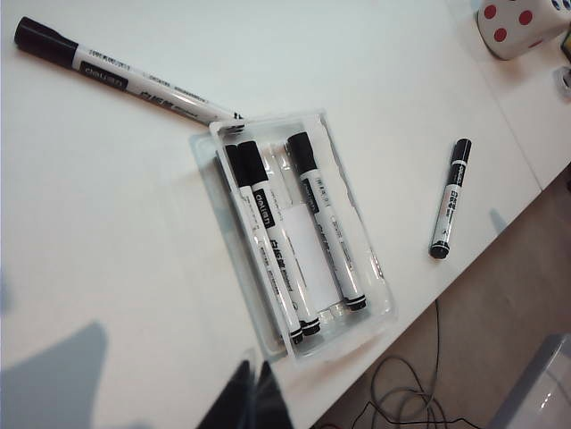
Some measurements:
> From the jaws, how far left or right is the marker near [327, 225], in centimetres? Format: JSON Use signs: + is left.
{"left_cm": -3.4}
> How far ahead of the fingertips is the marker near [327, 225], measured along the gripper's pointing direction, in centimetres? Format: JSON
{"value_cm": 20.2}
